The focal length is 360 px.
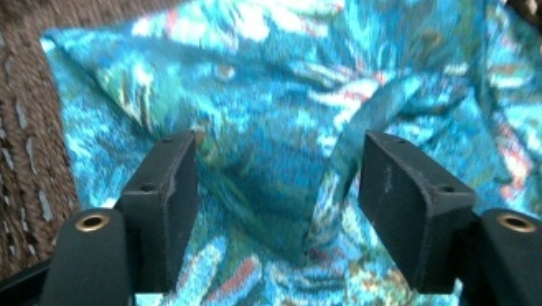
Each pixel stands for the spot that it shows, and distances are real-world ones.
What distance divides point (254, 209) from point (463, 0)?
121mm

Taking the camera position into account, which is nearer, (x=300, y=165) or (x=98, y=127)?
(x=300, y=165)

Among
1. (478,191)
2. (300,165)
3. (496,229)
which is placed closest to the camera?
(496,229)

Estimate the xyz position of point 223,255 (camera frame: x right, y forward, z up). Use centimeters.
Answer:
(-2.0, 14.6, -4.2)

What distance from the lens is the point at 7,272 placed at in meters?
0.15

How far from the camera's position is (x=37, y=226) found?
0.579 ft

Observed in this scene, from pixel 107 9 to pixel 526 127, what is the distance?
0.21 m

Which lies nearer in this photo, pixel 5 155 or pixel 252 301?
pixel 252 301

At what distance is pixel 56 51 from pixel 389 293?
0.611 feet

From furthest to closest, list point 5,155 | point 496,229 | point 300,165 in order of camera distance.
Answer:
point 5,155, point 300,165, point 496,229

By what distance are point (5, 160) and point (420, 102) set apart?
203mm

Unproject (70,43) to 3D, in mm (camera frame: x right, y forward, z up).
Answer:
(-90, 151, 49)

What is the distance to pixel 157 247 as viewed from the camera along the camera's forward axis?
2.89 inches

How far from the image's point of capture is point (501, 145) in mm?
151

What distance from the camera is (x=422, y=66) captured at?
15.5 centimetres

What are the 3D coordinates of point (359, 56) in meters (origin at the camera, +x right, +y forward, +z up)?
(0.039, 0.158, 0.042)

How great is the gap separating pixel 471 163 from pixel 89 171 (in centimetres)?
16.1

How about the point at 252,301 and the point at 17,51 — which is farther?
the point at 17,51

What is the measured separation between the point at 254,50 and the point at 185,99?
4.2cm

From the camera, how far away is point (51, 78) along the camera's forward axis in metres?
0.19

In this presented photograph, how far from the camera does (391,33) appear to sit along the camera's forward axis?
0.514 feet

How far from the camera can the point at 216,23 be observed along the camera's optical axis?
163mm

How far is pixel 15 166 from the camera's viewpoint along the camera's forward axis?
180 mm
